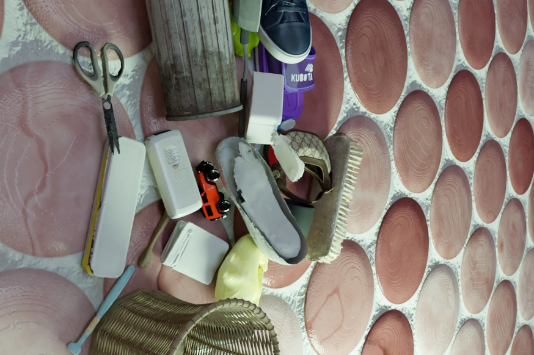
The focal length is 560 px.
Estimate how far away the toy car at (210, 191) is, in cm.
93.3
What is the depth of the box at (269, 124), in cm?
95.2
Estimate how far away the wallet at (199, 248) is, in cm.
93.7
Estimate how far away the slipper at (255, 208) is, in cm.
97.5
